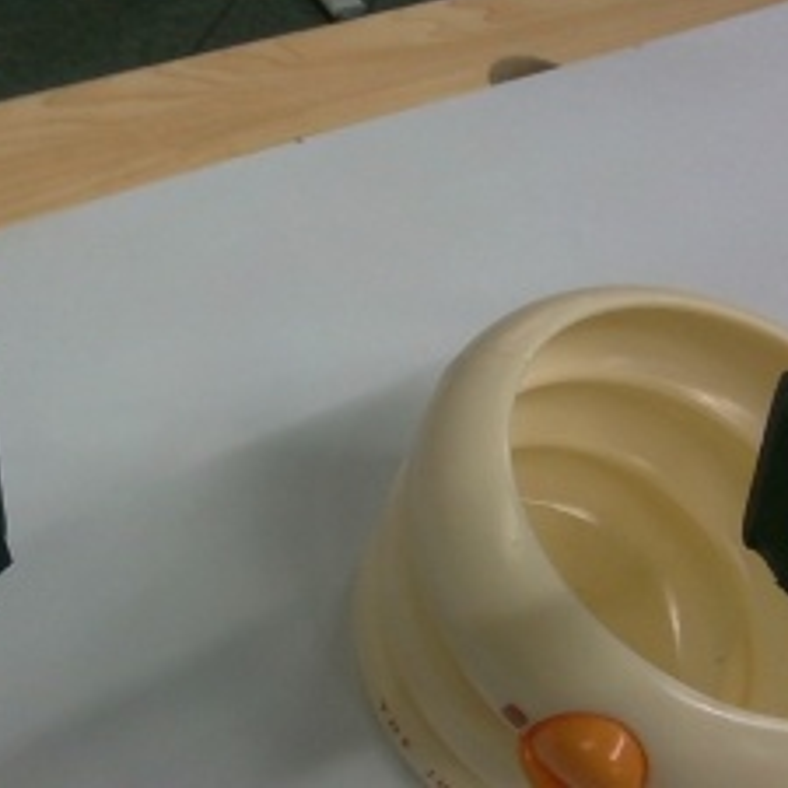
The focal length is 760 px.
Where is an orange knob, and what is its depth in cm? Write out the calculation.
Location: (583, 751)
Opposite edges: (520, 751), (642, 751)
Apparent size = 642 - 520 = 122 px
Physical size: about 1.9 cm
Depth = focal length * physical size / apparent size = 760 * 1.9 / 122 = 11.8 cm
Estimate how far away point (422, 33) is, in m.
0.411
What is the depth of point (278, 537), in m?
0.221
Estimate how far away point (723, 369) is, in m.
0.160
